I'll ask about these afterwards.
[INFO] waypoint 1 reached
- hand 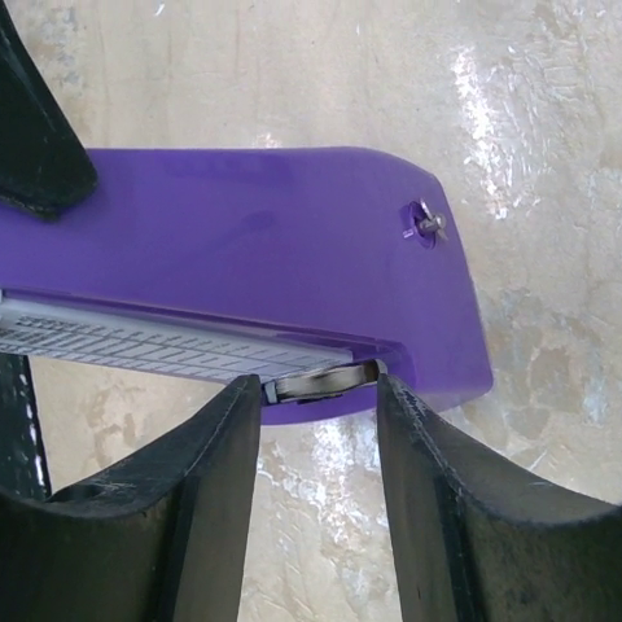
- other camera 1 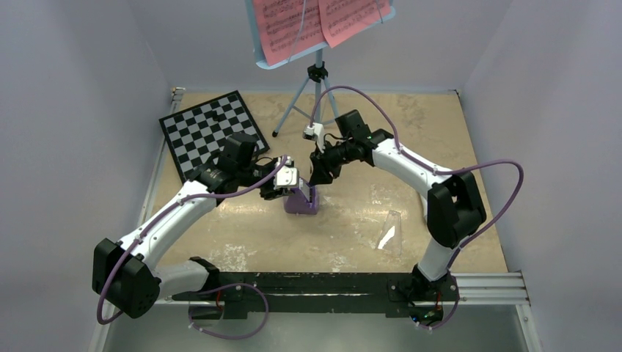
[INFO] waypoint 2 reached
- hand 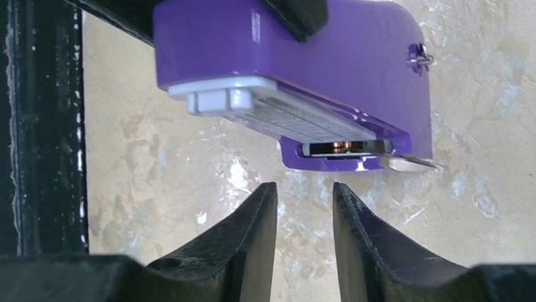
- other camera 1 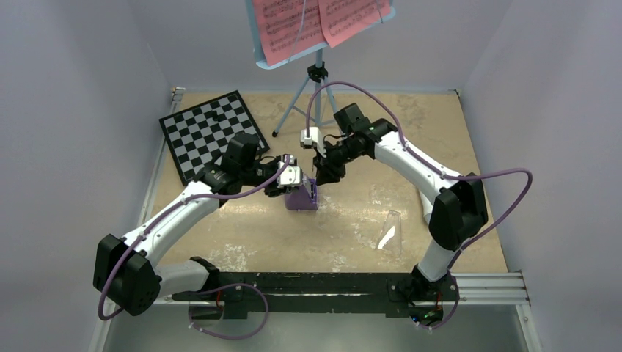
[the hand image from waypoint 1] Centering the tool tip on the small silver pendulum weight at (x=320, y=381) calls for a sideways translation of 2 millimetres to the right.
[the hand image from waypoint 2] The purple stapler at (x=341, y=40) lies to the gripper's right.
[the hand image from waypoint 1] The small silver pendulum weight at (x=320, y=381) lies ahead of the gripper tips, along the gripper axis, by 31 millimetres.
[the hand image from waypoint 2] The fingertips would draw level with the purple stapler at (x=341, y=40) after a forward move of 41 millimetres.
